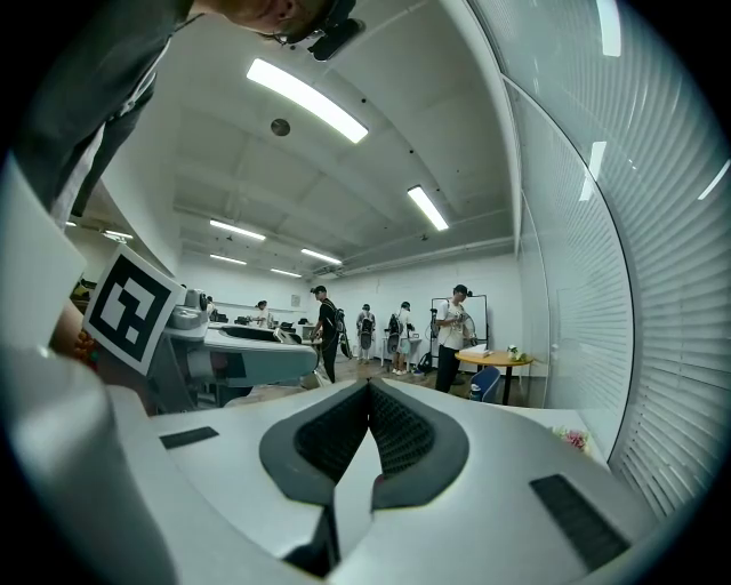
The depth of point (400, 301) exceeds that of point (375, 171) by 1.96 m.
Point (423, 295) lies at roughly 4.25 m from the camera.
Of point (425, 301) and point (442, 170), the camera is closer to point (442, 170).
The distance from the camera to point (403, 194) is 3.24 m.
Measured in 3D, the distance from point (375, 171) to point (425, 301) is 3.06 m.
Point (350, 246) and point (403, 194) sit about 2.64 m from each other.
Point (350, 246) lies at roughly 5.46 m from the camera.
